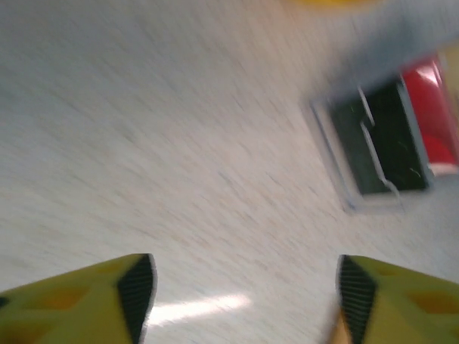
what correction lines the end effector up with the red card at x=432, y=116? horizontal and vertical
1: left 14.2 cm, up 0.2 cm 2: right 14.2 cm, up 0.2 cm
2
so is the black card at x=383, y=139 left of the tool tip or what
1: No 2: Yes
1
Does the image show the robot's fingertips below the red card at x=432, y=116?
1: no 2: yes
2
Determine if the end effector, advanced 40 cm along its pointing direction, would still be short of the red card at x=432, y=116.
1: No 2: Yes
1
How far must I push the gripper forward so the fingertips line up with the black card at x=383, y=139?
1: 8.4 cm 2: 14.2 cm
2
